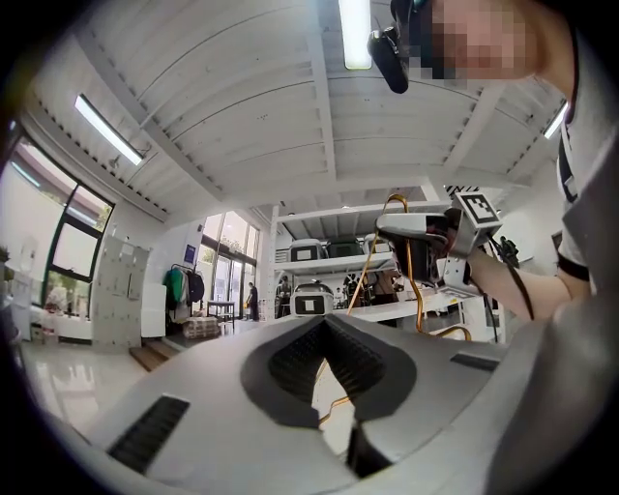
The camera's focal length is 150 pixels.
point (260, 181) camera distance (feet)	6.7
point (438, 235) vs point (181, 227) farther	point (181, 227)
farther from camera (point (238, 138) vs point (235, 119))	point (238, 138)
